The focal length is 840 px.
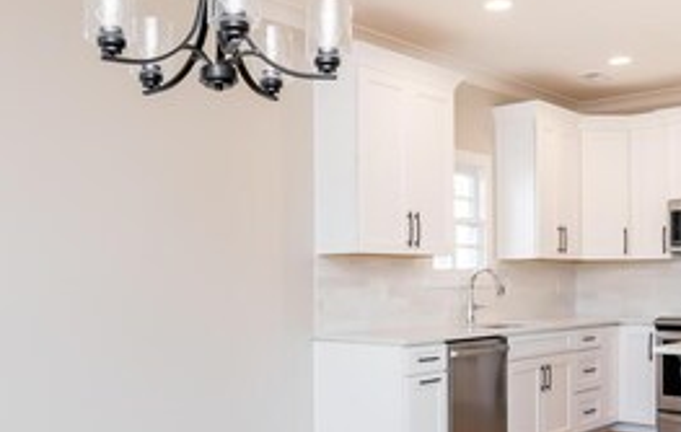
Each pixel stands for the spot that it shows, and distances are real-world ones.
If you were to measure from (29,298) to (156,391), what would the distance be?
81 centimetres

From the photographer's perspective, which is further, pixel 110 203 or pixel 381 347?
pixel 381 347

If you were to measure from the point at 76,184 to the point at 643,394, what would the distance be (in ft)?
15.7

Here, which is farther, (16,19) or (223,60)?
(16,19)

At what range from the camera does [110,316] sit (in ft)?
12.7

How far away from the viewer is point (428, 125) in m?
5.42

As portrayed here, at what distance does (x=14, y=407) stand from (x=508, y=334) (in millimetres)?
3127

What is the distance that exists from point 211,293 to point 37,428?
1142mm

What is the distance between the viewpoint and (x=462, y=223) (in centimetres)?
627

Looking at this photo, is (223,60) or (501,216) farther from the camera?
(501,216)

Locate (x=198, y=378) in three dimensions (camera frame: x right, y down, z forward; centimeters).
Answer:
(-73, 85, 422)

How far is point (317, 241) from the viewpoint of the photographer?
4997mm

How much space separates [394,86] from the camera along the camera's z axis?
518cm

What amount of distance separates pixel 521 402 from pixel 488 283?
1164 mm

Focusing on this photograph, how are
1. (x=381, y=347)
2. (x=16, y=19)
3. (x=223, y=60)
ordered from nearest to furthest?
1. (x=223, y=60)
2. (x=16, y=19)
3. (x=381, y=347)

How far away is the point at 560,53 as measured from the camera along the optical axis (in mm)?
5974

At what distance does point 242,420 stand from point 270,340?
0.48 meters

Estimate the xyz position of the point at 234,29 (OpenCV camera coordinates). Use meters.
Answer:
(-0.25, -0.43, 2.03)

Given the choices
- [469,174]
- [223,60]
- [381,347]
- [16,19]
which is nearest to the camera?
[223,60]

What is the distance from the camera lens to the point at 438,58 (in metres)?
6.03

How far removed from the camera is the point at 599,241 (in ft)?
22.6

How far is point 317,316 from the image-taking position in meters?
4.98

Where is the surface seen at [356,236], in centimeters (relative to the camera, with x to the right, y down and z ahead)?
(9, 13, 484)
